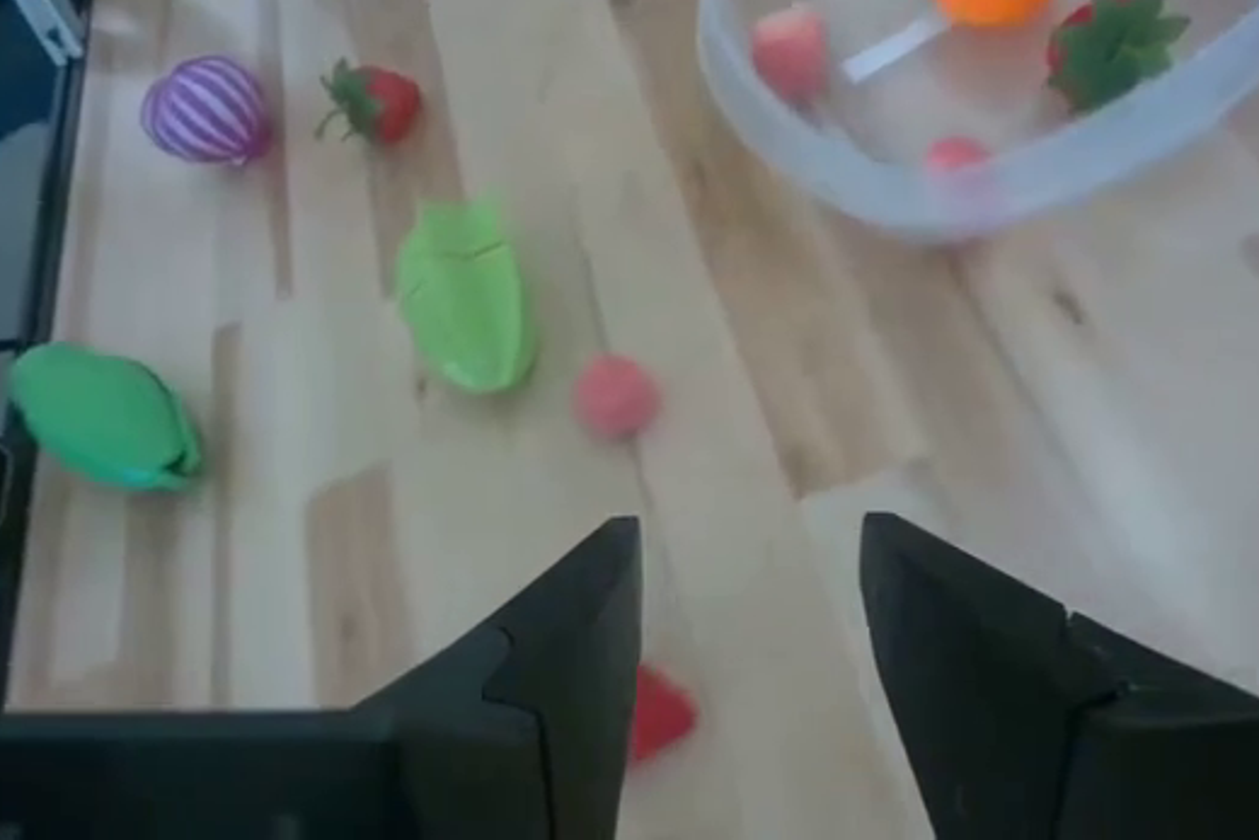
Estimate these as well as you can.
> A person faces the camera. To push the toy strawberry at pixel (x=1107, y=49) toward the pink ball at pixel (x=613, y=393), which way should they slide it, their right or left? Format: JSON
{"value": "right"}
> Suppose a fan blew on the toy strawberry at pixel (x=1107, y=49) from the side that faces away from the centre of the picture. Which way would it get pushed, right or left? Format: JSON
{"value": "left"}
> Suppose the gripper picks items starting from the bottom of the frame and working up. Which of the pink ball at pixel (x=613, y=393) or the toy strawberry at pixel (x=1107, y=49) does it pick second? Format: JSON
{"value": "the toy strawberry"}
